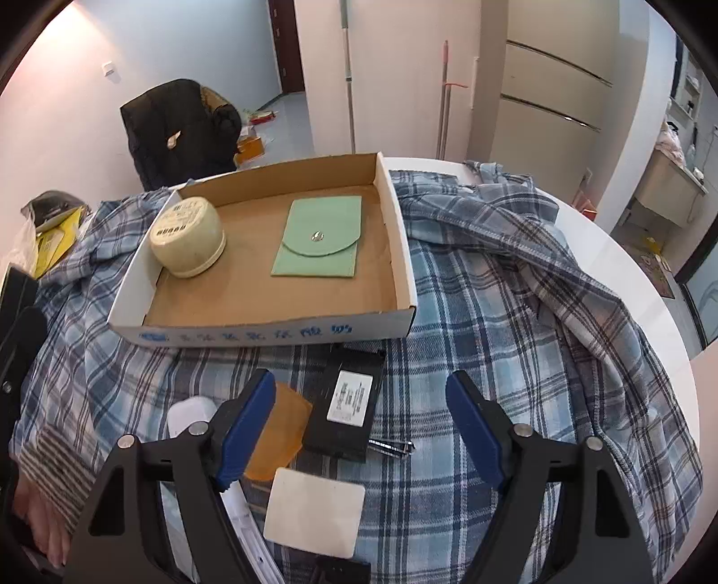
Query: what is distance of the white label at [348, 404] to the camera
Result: The white label at [348, 404] sits about 0.140 meters away.
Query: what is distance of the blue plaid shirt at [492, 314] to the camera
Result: The blue plaid shirt at [492, 314] sits about 0.195 meters away.
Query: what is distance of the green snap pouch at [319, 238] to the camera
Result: The green snap pouch at [319, 238] sits about 0.235 meters away.
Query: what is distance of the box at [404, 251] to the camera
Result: The box at [404, 251] sits about 0.176 meters away.
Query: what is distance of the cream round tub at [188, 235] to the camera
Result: The cream round tub at [188, 235] sits about 0.198 meters away.
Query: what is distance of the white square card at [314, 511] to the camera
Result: The white square card at [314, 511] sits about 0.109 meters away.
